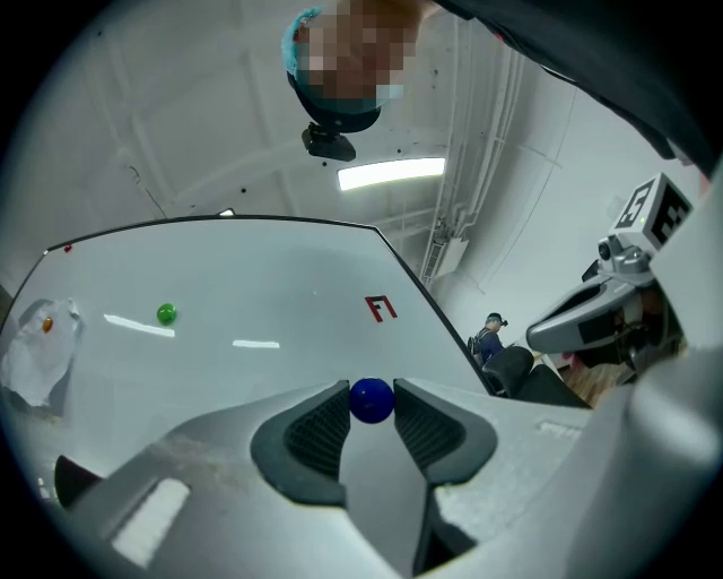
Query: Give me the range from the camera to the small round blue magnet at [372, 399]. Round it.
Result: about 0.10 m
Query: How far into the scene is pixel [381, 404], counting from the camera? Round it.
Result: about 0.10 m
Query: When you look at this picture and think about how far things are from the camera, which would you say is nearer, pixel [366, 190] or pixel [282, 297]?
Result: pixel [282, 297]
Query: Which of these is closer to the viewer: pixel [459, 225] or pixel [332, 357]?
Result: pixel [332, 357]
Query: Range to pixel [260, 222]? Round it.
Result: about 0.37 m
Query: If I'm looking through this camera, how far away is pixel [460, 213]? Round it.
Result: about 2.35 m
